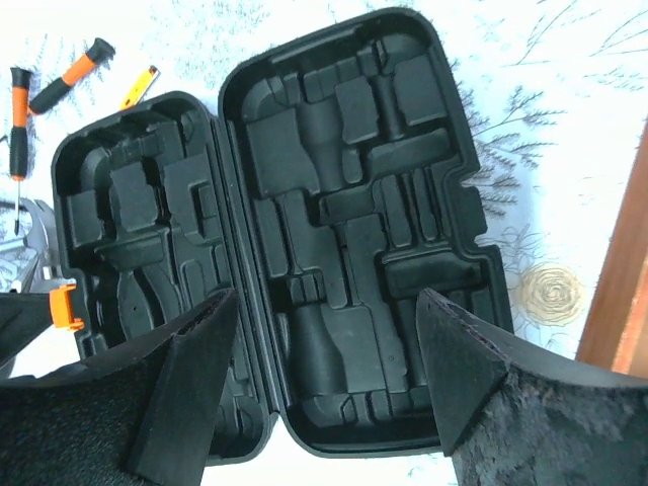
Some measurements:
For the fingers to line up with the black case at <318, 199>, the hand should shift 6 millimeters to the left.
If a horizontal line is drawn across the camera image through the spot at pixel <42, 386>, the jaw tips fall above it.
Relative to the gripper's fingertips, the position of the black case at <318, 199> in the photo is higher.
